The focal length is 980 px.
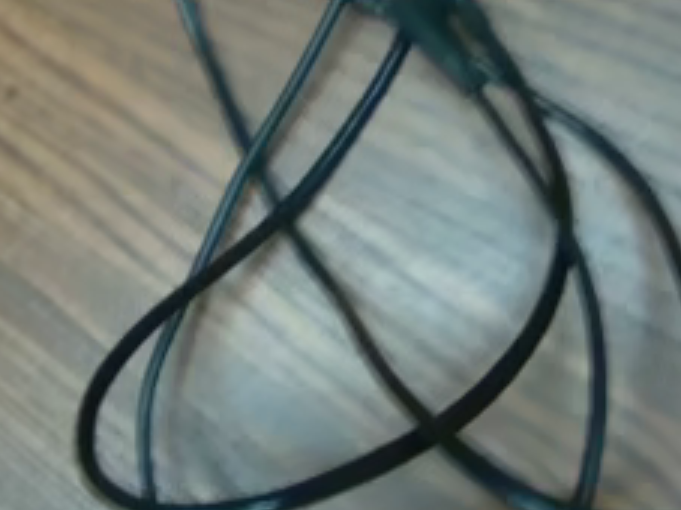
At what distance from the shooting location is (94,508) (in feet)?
0.96

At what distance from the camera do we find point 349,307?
28.6 centimetres

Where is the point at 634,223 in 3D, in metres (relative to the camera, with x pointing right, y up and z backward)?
(0.081, 0.009, -0.277)

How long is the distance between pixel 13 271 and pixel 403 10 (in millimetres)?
145

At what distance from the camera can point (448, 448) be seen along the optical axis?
0.28 meters

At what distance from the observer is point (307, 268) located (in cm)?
28.9

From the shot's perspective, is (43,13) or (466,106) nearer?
(466,106)

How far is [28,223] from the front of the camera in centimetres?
30.2

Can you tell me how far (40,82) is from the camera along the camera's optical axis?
305 millimetres

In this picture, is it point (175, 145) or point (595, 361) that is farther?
point (175, 145)

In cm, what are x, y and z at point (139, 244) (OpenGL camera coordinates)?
(-6.2, 0.4, -29.7)

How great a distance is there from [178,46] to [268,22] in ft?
0.10

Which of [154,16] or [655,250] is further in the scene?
[154,16]

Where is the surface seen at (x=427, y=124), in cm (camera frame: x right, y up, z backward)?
(2.5, 3.9, -28.7)

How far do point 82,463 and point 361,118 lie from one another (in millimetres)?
133

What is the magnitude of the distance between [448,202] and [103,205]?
4.16 inches

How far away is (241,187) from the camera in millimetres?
293

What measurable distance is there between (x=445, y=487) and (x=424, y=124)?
0.336 feet

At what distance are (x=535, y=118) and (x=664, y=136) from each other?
3.5cm

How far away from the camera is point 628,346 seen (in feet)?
0.90

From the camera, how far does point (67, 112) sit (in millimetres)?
303
